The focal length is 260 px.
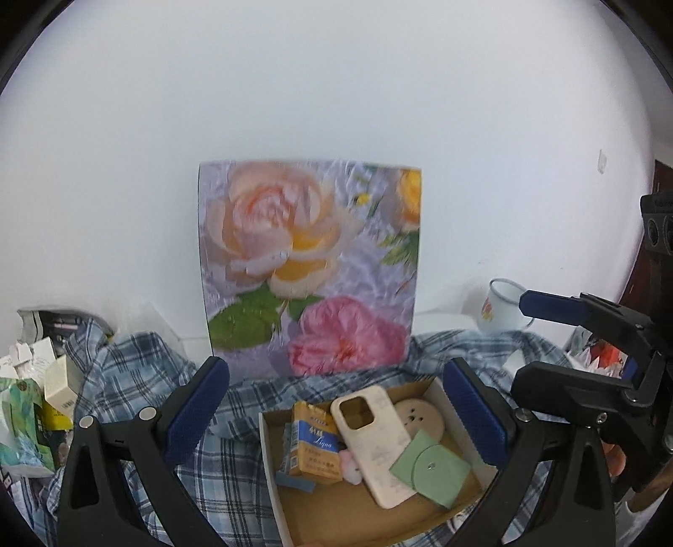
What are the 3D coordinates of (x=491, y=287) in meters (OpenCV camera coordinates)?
(0.317, 0.007, 0.463)

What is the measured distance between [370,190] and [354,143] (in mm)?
81

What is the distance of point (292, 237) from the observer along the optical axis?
1.022 feet

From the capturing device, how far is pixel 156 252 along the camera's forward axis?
0.32 metres

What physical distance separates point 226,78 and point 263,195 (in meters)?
0.18

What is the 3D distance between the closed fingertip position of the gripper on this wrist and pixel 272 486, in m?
0.18

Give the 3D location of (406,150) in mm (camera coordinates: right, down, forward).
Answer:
(110, -208, 355)

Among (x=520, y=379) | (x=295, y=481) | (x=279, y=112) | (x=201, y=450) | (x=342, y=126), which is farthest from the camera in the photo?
(x=342, y=126)

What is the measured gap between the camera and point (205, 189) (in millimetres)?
274

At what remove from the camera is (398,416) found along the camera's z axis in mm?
272

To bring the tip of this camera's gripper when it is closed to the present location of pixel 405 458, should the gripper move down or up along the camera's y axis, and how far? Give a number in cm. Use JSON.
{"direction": "down", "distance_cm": 15.9}

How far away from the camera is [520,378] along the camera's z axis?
7.1 cm

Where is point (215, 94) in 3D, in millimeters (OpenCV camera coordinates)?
(-158, -247, 241)

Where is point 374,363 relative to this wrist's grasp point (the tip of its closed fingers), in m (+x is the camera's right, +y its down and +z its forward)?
(0.058, 0.087, 0.250)

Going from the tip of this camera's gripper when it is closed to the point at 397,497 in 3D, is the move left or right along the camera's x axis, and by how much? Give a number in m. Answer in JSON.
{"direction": "right", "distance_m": 0.065}

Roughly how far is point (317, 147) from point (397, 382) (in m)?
0.36

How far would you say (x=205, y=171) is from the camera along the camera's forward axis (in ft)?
0.88

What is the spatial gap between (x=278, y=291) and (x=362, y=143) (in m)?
0.24

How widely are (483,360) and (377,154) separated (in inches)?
13.66

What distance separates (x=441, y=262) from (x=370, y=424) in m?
0.35

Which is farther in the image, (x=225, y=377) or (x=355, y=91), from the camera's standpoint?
(x=355, y=91)

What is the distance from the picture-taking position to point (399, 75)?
0.29m

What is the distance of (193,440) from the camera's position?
2.81 inches

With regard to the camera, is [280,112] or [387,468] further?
[280,112]

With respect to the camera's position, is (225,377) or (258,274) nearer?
(225,377)

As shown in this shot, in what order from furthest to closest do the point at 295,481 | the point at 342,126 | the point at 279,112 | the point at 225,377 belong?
the point at 342,126 > the point at 279,112 > the point at 295,481 > the point at 225,377

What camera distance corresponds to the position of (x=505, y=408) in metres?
0.07
